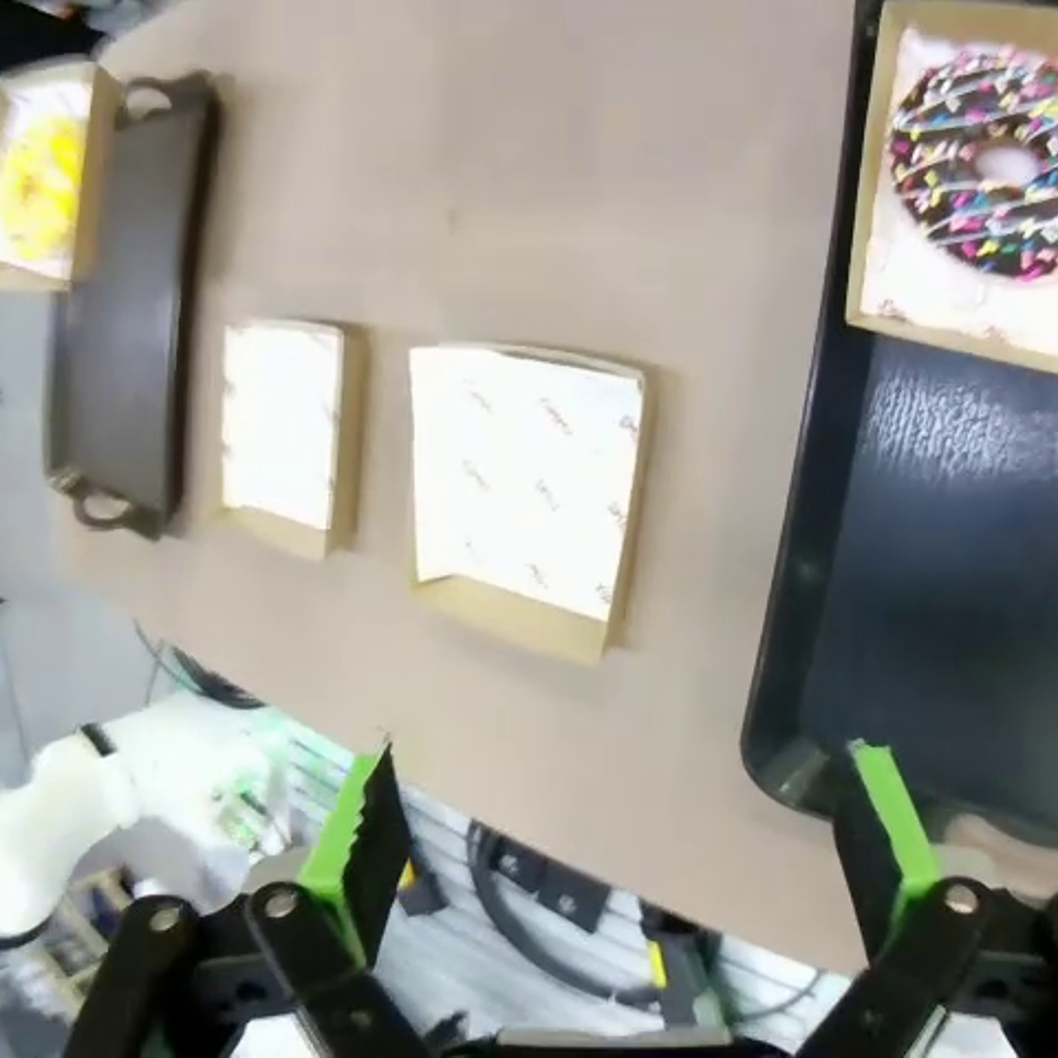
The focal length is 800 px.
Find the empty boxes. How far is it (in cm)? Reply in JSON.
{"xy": [525, 486], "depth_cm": 41.6}
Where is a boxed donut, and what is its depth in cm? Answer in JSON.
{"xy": [1006, 166], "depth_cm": 24.1}
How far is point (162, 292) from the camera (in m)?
0.568
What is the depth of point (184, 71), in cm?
53.5
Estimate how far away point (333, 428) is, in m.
0.460
